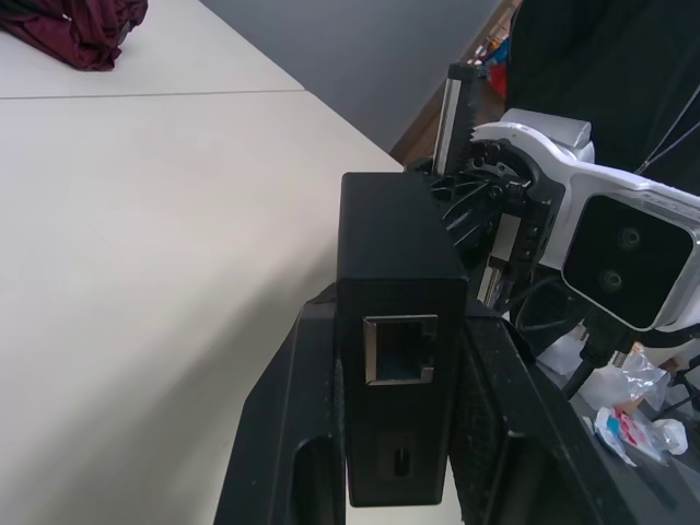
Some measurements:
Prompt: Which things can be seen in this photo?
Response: A black box with a square port held in a gripper, a white tabletop, a crumpled maroon cloth, a robot arm with a camera-like module, and some clear plastic packaging are in view.

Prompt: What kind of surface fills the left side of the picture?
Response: It is a smooth, white or cream tabletop with a thin seam running across it.

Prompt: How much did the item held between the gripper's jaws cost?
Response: The photo doesn't show its price, so I can't tell.

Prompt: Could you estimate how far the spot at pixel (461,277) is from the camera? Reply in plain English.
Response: The depth at the spot at pixel (461,277) is 6.6 cm.

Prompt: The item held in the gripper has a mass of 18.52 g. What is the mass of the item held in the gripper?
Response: Its mass is 18.52 g.

